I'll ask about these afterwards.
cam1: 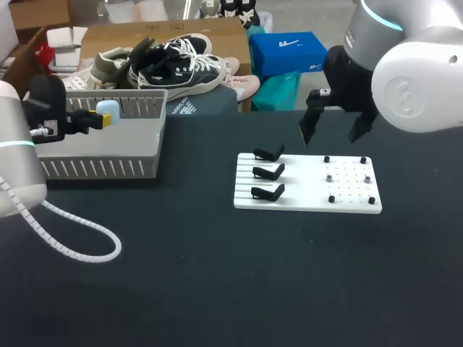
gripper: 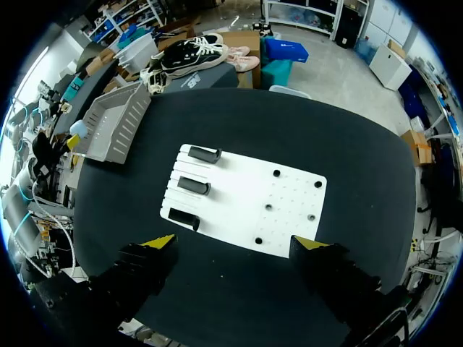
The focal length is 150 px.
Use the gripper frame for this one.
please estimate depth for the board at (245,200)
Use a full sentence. Measured from the camera, the board at (245,200) is 264 millimetres away.
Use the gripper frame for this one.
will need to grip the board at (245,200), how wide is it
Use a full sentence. The span of the board at (245,200) from edge to edge is 160 millimetres.
